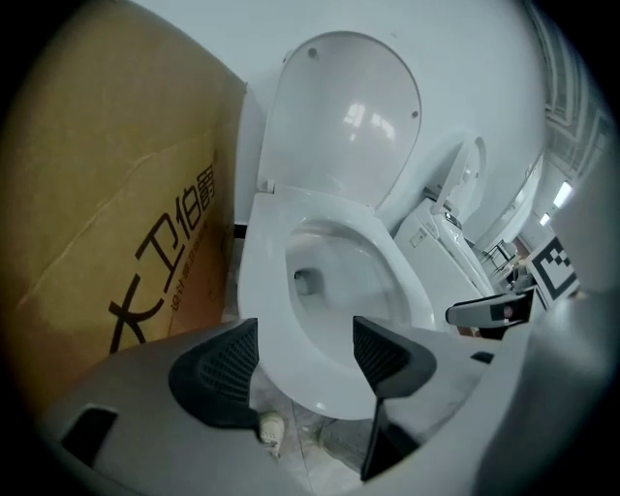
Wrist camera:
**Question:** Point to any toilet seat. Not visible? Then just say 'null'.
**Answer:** 267,291

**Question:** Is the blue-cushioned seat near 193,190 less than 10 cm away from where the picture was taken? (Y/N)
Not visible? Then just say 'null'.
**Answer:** null

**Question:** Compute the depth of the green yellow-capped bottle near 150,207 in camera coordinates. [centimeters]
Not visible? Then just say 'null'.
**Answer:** null

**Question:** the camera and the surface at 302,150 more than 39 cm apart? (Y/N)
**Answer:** N

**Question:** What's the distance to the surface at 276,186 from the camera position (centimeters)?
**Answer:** roughly 31.1 cm

